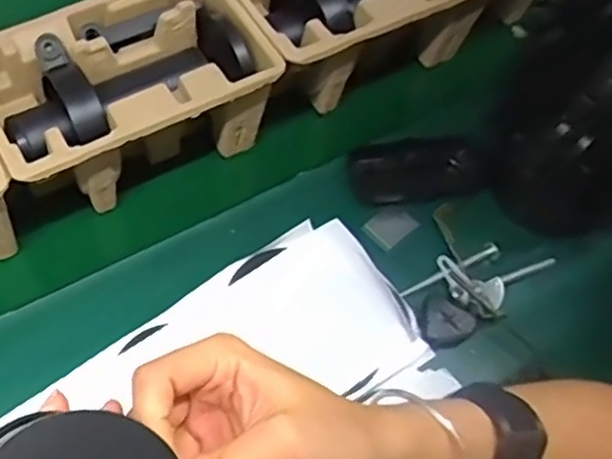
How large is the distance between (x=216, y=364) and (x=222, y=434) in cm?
3.9

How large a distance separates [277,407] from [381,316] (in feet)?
0.775

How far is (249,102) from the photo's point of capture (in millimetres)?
536

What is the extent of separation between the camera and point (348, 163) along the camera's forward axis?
584mm

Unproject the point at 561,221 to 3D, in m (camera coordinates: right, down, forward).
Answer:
(0.195, -0.007, 0.585)

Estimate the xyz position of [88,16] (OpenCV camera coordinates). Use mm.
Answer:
(-179, -176, 527)

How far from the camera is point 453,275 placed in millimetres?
544

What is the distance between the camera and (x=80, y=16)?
524mm

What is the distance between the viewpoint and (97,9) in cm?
52.8

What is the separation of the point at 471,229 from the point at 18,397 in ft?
1.288

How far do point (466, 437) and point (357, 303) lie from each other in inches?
6.28

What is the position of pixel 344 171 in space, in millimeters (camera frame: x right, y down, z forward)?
(28, -48, 582)

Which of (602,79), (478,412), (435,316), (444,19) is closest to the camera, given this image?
(478,412)

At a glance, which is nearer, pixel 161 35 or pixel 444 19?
pixel 161 35

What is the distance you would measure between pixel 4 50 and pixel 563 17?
1.286ft

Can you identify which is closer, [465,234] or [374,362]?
[374,362]

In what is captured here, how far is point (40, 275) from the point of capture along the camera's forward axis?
1.781 feet

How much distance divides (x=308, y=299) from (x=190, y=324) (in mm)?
88

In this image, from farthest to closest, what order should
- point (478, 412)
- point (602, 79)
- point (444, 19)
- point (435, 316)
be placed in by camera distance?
point (444, 19) → point (435, 316) → point (602, 79) → point (478, 412)

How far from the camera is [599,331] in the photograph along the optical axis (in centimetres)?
56.6

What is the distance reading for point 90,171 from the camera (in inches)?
19.21

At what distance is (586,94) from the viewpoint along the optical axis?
0.492m
